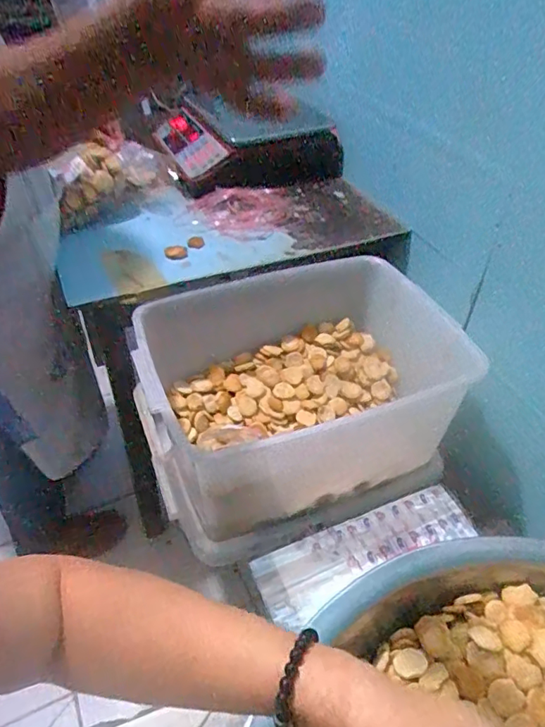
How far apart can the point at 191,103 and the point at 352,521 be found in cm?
85.9

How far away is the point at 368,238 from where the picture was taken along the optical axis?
3.050ft

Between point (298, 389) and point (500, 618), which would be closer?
point (500, 618)

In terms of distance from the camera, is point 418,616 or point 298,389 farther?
point 298,389

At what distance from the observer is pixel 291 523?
76.4 centimetres

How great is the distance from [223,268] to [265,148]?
313mm

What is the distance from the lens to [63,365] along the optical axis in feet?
2.959

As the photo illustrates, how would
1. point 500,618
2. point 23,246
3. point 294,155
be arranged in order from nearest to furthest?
point 500,618, point 23,246, point 294,155

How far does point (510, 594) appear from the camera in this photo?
0.592 m

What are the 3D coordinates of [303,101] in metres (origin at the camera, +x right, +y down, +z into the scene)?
(0.056, -0.468, 0.911)

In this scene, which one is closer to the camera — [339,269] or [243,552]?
[243,552]

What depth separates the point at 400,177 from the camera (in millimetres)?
939

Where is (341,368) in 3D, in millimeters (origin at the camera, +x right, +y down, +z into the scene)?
(125, 10, 928)

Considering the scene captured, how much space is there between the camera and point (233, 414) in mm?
873

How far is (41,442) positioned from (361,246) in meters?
0.718

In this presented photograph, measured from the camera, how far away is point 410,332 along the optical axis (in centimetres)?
89.9

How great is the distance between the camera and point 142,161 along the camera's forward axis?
2.998 feet

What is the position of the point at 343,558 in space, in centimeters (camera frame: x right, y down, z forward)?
(10.6, 29.1, 75.8)

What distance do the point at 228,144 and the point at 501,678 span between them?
89.8 cm

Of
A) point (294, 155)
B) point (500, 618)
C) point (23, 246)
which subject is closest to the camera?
point (500, 618)

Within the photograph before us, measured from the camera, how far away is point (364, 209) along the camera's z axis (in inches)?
40.19

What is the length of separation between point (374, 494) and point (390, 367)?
0.233 meters

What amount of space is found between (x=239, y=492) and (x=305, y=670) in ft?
1.309
